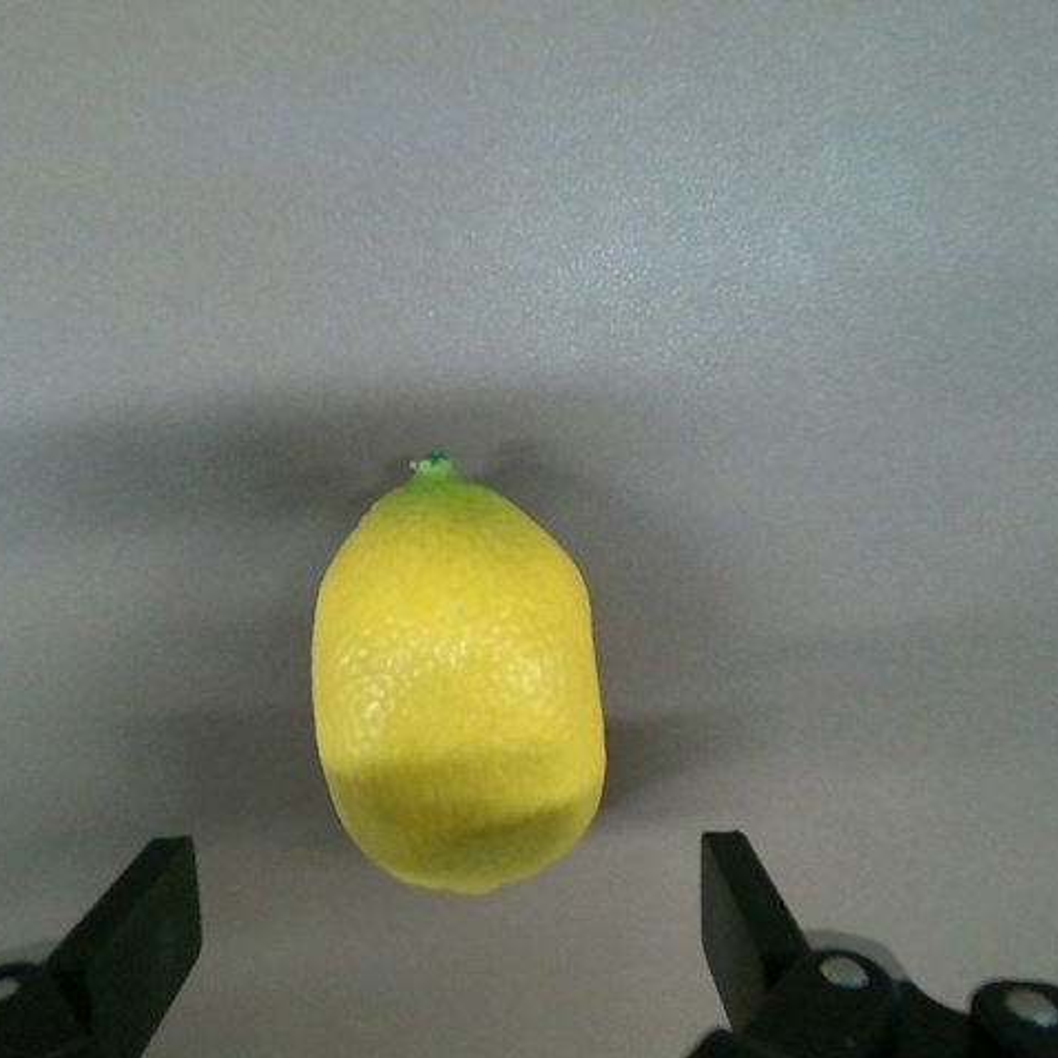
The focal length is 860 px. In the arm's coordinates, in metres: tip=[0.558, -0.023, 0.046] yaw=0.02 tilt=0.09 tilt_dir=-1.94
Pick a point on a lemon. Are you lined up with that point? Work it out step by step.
Lemon: pixel (461, 731)
Going straight down, the gripper lands at: (450, 846)
Offset right in the image ≈ 0.004 m
Offset up in the image ≈ 0.026 m
Image right, in the arm's axes = (cos(yaw), sin(yaw)) = (cos(0.02), sin(0.02)) = (1.000, 0.020)
Image up, in the arm's axes = (-sin(yaw), cos(yaw)) = (-0.020, 1.000)
Move = offset right × image right + offset up × image up = 0.004 × (1.000, 0.020) + 0.026 × (-0.020, 1.000) = (0.003, 0.026) m
Target = tip + move = (0.558, -0.023) + (0.003, 0.026) = (0.561, 0.003) m
Distance to move = √(0.003² + 0.026²) = 0.026 m
Lined up (within 0.02 m)? 0.026 ≥ 0.02, so no
